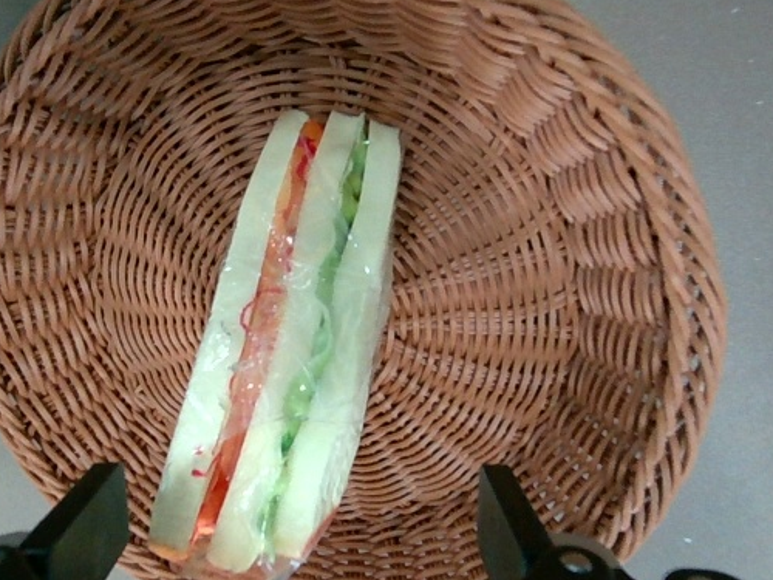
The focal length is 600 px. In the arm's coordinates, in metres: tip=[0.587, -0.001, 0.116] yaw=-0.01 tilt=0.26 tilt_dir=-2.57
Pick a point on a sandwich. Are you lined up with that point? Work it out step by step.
Sandwich: at (289, 356)
Spot straight below the gripper: (309, 468)
Offset right in the image ≈ -0.010 m
Offset up in the image ≈ 0.024 m
Image right, in the arm's axes = (cos(yaw), sin(yaw)) = (cos(-0.01), sin(-0.01)) = (1.000, -0.010)
Image up, in the arm's axes = (-sin(yaw), cos(yaw)) = (0.010, 1.000)
Move = offset right × image right + offset up × image up = -0.010 × (1.000, -0.010) + 0.024 × (0.010, 1.000) = (-0.010, 0.024) m
Target = tip + move = (0.587, -0.001) + (-0.010, 0.024) = (0.577, 0.023) m
Distance to move = √((-0.010)² + 0.024²) = 0.026 m
Lined up (within 0.02 m)? 0.026 ≥ 0.02, so no
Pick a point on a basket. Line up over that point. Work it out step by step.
Basket: at (551, 257)
Spot straight below the gripper: (309, 468)
Offset right in the image ≈ 0.070 m
Offset up in the image ≈ 0.037 m
Image right, in the arm's axes = (cos(yaw), sin(yaw)) = (cos(-0.01), sin(-0.01)) = (1.000, -0.010)
Image up, in the arm's axes = (-sin(yaw), cos(yaw)) = (0.010, 1.000)
Move = offset right × image right + offset up × image up = 0.070 × (1.000, -0.010) + 0.037 × (0.010, 1.000) = (0.070, 0.036) m
Target = tip + move = (0.587, -0.001) + (0.070, 0.036) = (0.657, 0.035) m
Distance to move = √(0.070² + 0.036²) = 0.079 m
Lined up before moving (within 0.02 m)? 0.079 ≥ 0.02, so no
